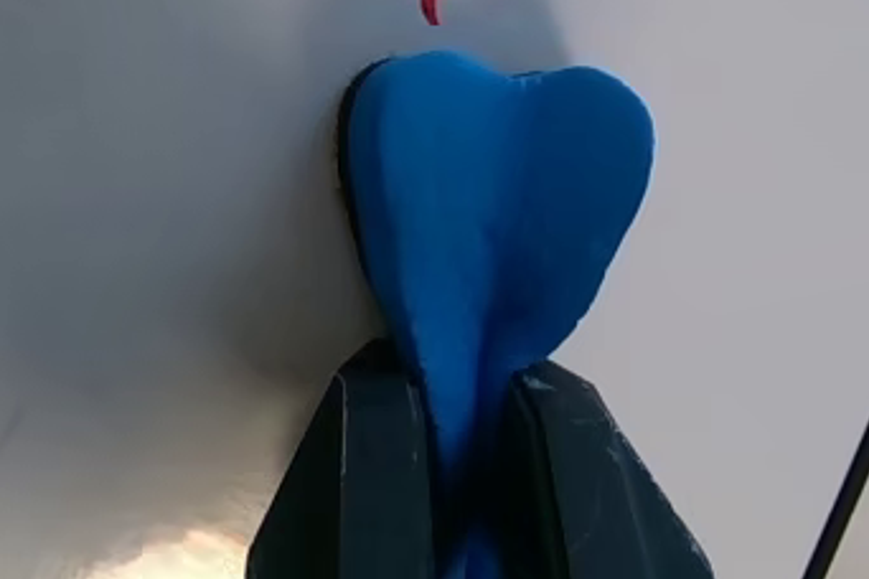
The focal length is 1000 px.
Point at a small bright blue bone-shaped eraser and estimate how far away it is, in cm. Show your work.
Pixel: (496, 184)
Edges: (373, 290), (626, 233)
Apparent size = sqrt((626 - 373)^2 + (290 - 233)^2) = 259 px
Physical size ≈ 3.1 cm
Depth = focal length * physical size / apparent size = 1000 * 3.1 / 259 = 12.0 cm
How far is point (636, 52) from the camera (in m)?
0.150
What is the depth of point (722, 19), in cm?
15.5
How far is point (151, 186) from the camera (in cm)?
12.3
